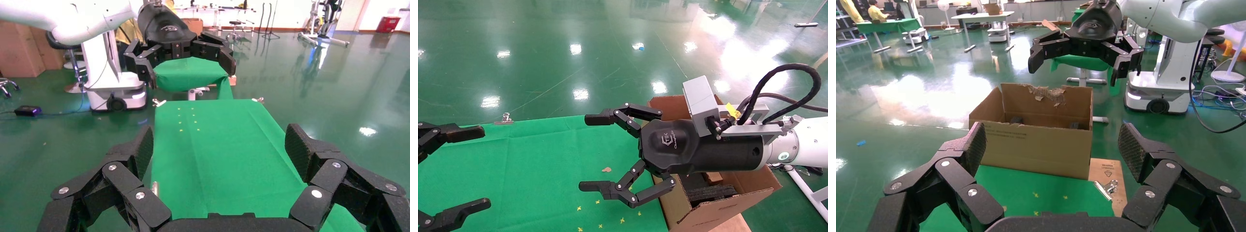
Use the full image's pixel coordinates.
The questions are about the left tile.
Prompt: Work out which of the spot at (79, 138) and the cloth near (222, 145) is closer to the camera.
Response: The cloth near (222, 145) is the nearer one.

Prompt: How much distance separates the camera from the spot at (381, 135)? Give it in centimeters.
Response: 177.2 centimeters from the camera.

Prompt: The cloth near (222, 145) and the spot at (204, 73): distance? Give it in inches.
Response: Somewhere around 28.0 inches.

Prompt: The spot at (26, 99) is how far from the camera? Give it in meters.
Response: The camera is 2.073 meters from the spot at (26, 99).

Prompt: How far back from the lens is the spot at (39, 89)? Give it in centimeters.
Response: Looks like 226.5 centimeters.

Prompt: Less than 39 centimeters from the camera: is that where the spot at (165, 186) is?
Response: no

